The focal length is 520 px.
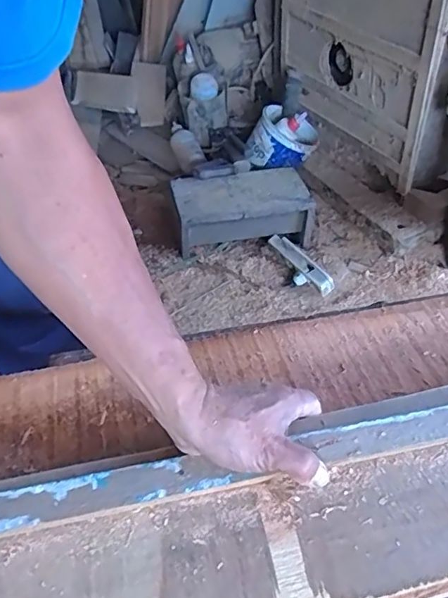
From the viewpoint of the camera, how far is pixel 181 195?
4.493 feet

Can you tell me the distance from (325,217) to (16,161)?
4.311ft

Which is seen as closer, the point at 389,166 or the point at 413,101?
the point at 413,101

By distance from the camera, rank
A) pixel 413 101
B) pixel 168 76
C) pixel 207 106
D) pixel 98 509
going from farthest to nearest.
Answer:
1. pixel 168 76
2. pixel 207 106
3. pixel 413 101
4. pixel 98 509

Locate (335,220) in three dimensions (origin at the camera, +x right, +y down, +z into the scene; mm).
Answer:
(344, -242, 1547)

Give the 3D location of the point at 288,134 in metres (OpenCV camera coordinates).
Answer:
(0.190, -0.478, 1.477)

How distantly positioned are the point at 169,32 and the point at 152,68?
0.163 m

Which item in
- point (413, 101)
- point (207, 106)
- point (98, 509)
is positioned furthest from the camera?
point (207, 106)

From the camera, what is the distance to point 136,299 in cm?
37.4

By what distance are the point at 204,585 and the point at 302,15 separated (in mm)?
1572

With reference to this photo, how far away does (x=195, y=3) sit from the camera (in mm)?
1937

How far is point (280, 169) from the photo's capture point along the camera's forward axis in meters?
1.475

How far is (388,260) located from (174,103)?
101.5cm

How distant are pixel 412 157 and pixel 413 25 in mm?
304

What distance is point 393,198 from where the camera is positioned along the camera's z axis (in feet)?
4.782

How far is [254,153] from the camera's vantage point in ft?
5.051

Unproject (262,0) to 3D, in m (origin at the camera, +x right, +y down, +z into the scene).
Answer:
(0.141, -1.068, 1.828)

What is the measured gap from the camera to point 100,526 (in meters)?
0.389

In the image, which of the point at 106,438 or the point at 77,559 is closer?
the point at 77,559

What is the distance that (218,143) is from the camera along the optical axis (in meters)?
1.728

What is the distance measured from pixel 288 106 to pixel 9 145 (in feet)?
4.600

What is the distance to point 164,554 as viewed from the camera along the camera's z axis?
375 mm

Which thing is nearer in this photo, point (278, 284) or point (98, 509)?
point (98, 509)
